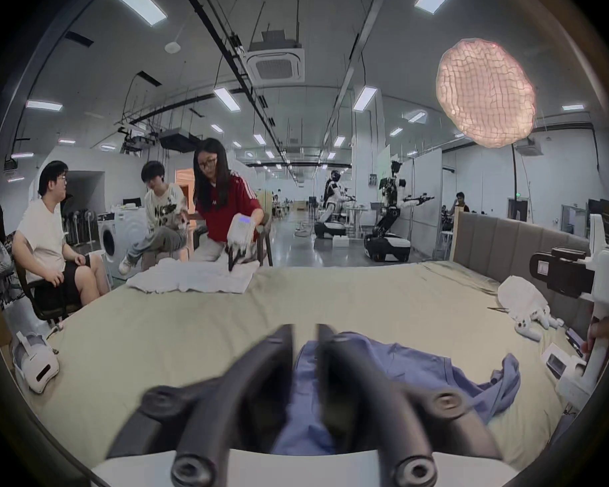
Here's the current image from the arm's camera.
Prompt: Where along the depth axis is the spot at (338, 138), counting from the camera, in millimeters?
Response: 6254

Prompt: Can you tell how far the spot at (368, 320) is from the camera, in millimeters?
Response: 529

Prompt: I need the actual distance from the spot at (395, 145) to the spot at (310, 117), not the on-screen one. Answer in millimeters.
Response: 3531

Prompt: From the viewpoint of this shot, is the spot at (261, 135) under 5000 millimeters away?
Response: no

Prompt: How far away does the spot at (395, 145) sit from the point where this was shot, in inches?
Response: 249.7

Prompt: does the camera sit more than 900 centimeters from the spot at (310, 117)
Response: no

